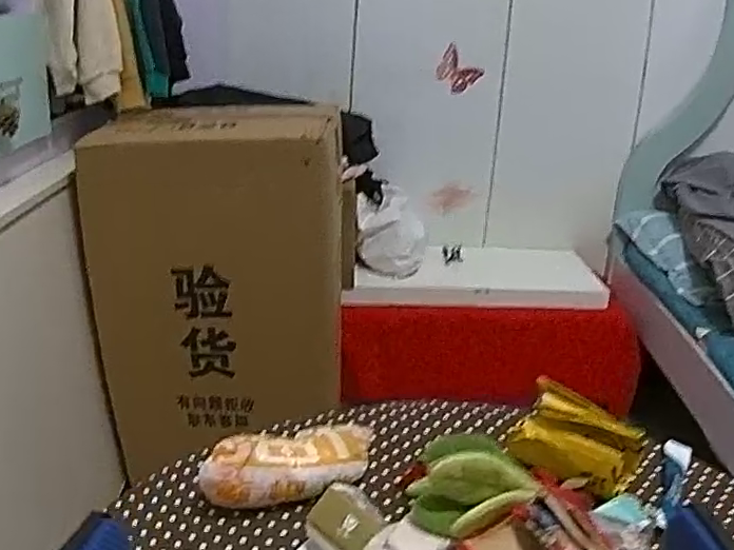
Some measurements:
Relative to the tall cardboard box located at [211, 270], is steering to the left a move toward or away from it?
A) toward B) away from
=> A) toward
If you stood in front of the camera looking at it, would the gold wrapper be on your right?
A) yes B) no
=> B) no
